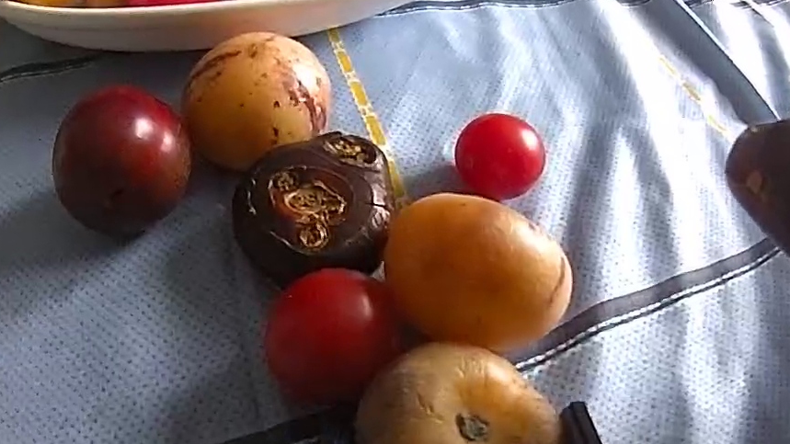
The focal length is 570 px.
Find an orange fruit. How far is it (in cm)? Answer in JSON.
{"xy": [478, 272], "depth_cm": 11.6}
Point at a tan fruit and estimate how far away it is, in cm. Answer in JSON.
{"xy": [257, 99], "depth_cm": 13.9}
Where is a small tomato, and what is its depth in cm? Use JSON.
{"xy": [501, 154], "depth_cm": 16.3}
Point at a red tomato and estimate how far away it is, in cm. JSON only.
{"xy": [331, 332], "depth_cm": 11.3}
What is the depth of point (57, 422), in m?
0.110
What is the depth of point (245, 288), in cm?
14.1
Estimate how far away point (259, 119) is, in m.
0.141
